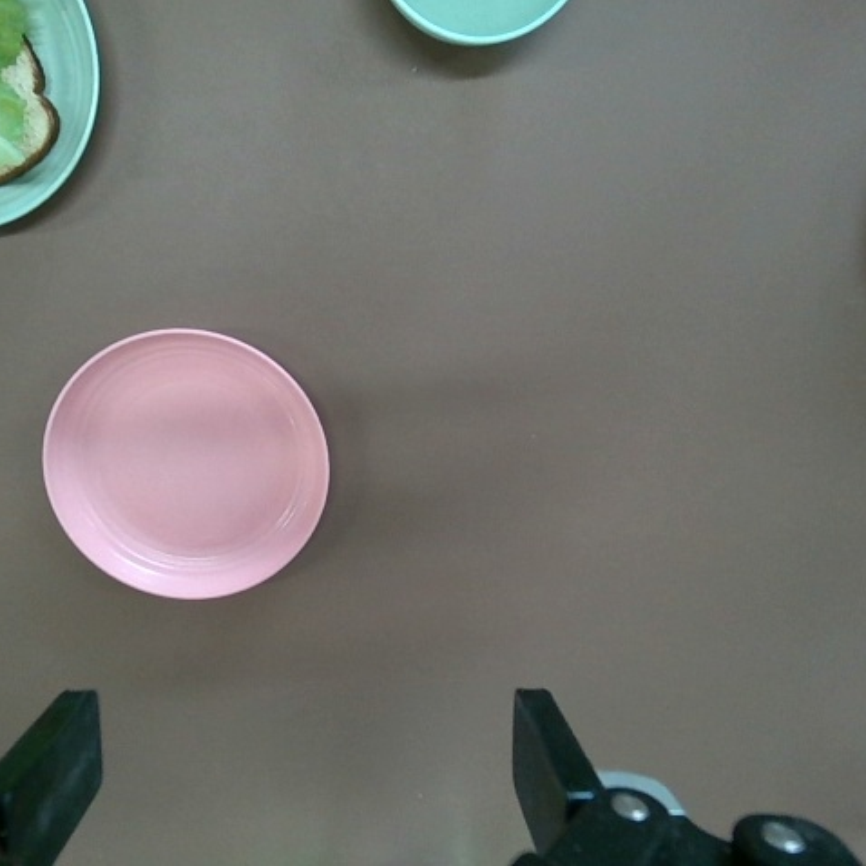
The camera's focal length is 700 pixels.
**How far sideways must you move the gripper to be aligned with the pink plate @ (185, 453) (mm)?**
113 mm left

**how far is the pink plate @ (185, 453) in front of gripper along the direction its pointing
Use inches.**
Approximately 13.9 in

